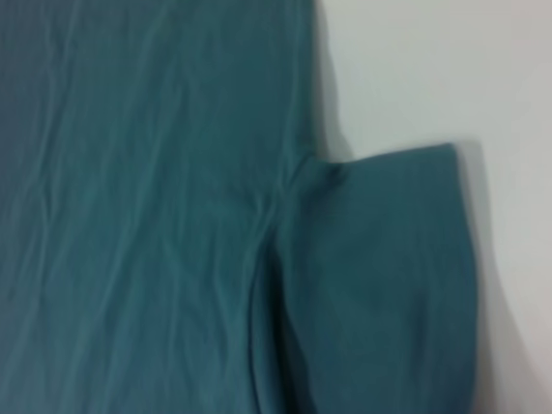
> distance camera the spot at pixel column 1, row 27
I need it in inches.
23.9
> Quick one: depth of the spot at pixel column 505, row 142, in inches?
9.7
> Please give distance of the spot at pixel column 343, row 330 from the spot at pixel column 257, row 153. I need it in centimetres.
11.5
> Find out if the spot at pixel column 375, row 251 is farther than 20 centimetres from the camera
Yes
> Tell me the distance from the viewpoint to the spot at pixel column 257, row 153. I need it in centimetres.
32.9
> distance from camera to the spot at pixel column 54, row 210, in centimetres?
43.8
